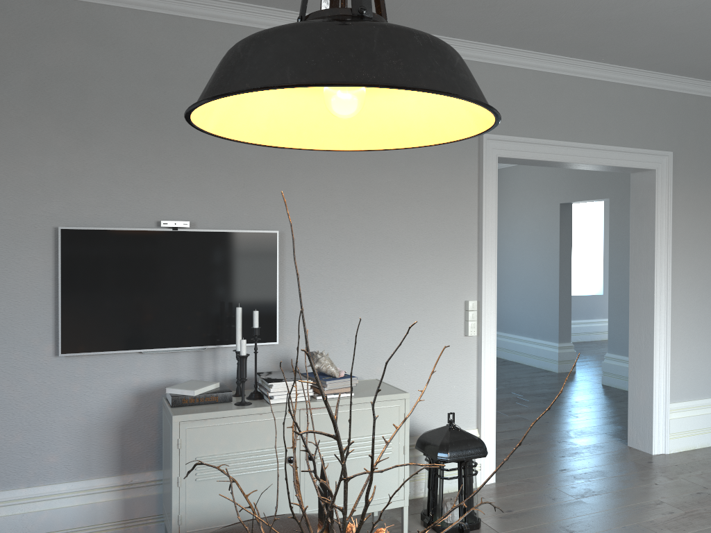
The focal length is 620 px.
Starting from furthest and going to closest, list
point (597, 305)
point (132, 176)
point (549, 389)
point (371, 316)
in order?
point (597, 305), point (549, 389), point (371, 316), point (132, 176)

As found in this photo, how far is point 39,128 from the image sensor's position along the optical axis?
2.87 meters

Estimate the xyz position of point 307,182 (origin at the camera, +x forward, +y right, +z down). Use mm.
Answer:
(3399, -266, -440)

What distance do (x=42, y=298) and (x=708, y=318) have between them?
4549 millimetres

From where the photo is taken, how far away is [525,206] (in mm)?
8147

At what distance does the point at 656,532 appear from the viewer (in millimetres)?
3221

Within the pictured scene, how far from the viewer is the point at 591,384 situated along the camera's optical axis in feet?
22.6

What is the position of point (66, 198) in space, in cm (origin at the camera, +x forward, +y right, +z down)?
(292, -137, -31)

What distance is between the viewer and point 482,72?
151 inches

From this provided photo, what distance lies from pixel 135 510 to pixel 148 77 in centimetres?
214

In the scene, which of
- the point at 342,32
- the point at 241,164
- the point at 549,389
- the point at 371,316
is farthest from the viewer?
the point at 549,389

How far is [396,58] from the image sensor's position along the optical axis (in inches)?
31.5

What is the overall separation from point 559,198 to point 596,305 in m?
3.58

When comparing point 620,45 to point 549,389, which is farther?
point 549,389

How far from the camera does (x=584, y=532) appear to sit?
3215 millimetres

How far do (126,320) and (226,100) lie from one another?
7.22 ft

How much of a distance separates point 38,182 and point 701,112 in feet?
14.8

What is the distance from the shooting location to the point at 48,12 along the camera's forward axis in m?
2.88

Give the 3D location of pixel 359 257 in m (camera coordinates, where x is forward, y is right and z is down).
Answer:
(3.53, 0.02, -0.03)

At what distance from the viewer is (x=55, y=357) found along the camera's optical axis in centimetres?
291

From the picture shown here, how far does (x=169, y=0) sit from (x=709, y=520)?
13.0 feet

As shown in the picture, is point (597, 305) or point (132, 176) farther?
point (597, 305)

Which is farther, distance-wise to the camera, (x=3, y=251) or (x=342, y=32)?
(x=3, y=251)
